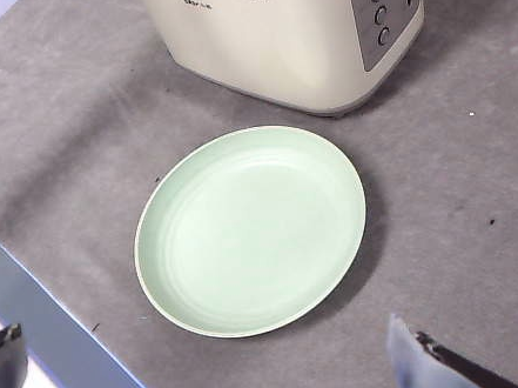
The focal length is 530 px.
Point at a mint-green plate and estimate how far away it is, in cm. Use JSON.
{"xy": [248, 235], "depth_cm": 45.2}
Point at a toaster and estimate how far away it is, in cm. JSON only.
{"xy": [303, 33], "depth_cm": 39.7}
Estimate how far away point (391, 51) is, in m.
0.45
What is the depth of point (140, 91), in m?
0.61
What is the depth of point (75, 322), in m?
0.49
